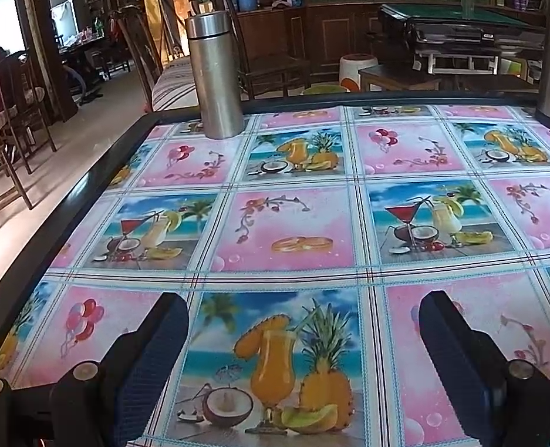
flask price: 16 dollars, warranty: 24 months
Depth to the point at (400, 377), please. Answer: The depth is 204 mm.
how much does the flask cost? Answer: the flask costs 16 dollars.
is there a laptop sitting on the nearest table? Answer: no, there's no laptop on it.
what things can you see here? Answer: there's a table with a printed tablecloth, a metal flask, some wooden chairs, and a green-topped table in the back.
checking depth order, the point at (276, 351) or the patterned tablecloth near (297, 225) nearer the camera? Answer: Closer: the point at (276, 351)
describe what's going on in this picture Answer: a gripper's two black fingers reach over a table covered in a colorful tropical-print cloth, with a silver bottle at the far edge and wooden furniture behind.
